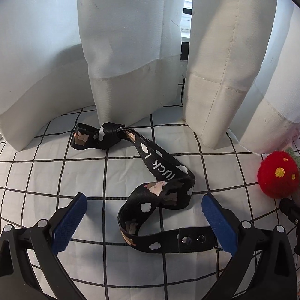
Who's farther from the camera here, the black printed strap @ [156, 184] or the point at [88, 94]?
Depth comparison of the black printed strap @ [156, 184] and the point at [88, 94]: the farther is the point at [88, 94].
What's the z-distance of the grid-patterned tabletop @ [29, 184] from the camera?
The photo places the grid-patterned tabletop @ [29, 184] at a depth of 4 in.
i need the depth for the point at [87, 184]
The photo places the point at [87, 184] at a depth of 4 in.
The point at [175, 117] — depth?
In camera coordinates, the point at [175, 117] has a depth of 6 in.
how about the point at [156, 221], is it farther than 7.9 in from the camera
nope
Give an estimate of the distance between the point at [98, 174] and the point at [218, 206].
A straight line from the point at [98, 174] to the point at [218, 206] would be 4 in long.
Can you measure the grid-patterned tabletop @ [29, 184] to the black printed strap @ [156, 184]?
distance from the grid-patterned tabletop @ [29, 184] to the black printed strap @ [156, 184] is roughly 5 in
